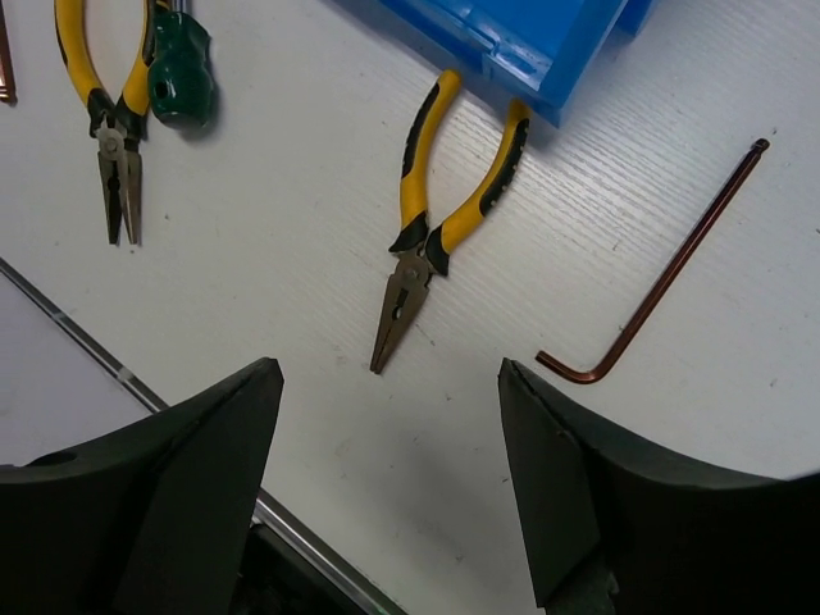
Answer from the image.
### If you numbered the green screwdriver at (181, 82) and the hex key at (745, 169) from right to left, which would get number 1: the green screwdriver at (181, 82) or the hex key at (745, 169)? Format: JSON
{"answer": "the hex key"}

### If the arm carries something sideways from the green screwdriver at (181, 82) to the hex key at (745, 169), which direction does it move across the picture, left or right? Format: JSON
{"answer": "right"}

